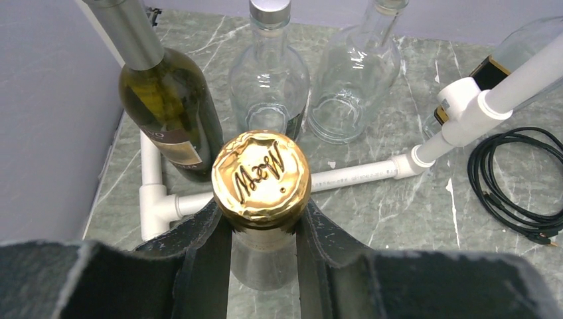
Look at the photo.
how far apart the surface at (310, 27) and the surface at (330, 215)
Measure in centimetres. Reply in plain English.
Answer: 34.4cm
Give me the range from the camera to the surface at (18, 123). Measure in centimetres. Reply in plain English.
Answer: Looks like 29.0cm.
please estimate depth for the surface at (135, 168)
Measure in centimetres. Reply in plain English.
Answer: The depth is 41.4cm.
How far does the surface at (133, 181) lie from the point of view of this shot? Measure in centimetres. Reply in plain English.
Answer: I'd say 40.6cm.
